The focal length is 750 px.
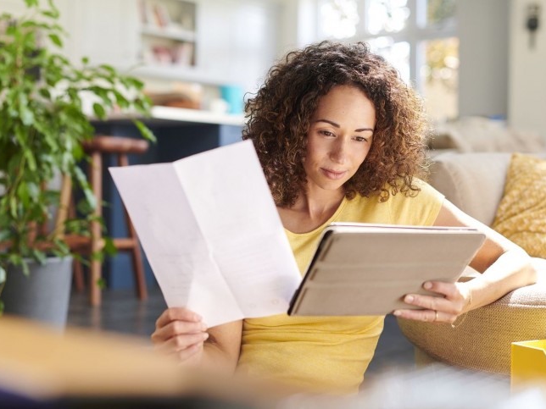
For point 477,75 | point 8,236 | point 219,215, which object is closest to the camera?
point 219,215

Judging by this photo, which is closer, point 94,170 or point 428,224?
point 428,224

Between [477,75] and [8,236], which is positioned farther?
[477,75]

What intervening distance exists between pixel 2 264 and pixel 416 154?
175 centimetres

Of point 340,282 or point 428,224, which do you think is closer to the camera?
point 340,282

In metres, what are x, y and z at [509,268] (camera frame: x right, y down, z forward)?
(0.42, 0.11, 1.33)

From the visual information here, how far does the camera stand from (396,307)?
1.07 meters

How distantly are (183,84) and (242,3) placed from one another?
1232mm

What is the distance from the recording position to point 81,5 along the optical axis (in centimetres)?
670

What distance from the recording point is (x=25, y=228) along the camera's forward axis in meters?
2.79

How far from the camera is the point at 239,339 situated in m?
1.34

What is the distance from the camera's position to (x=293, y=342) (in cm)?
132

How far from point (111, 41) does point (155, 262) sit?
6.34 metres

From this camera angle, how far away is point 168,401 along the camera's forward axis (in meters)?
0.22

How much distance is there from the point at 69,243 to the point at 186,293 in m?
2.99

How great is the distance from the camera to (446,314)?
43.9 inches

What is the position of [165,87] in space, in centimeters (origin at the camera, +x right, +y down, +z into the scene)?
(-107, -117, 746)

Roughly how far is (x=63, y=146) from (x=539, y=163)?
1593mm

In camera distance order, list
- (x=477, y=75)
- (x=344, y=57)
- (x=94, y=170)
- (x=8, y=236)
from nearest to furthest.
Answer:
(x=344, y=57)
(x=8, y=236)
(x=94, y=170)
(x=477, y=75)

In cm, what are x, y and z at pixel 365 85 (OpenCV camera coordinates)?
(17, -21, 134)

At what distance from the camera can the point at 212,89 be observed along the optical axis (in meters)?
7.94

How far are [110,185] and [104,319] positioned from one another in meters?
1.27

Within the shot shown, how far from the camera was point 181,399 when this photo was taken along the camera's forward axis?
0.73 feet
